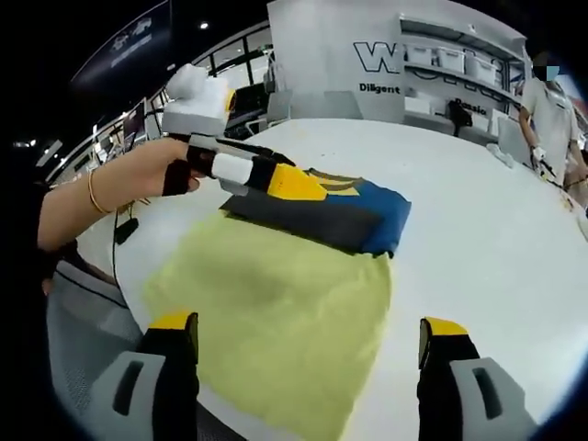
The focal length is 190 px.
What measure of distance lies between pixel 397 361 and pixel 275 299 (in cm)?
15.6

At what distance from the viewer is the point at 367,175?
418mm

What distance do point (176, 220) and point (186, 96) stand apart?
13.60 inches

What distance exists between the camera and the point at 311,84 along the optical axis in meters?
2.044

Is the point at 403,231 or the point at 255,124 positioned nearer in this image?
the point at 403,231

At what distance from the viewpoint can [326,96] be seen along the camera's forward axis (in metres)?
1.590

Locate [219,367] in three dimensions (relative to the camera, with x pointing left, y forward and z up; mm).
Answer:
(95, 160, -152)

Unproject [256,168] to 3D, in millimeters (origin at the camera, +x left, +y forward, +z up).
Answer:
(37, 141, 48)

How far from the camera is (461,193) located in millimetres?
331

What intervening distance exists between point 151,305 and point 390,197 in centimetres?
45.8

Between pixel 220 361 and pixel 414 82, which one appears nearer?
pixel 220 361

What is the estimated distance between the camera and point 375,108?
207.4cm

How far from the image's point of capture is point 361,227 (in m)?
0.287

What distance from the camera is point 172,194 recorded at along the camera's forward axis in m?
0.169

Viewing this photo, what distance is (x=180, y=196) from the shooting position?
488 mm

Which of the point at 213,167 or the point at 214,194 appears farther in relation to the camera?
the point at 214,194

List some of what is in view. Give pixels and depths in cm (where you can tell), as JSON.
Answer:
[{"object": "yellow-green template", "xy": [276, 313], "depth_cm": 20.7}, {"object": "garment", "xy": [344, 213], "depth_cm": 31.8}, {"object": "white counter", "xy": [496, 248]}]

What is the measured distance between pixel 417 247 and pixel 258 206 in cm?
28.5
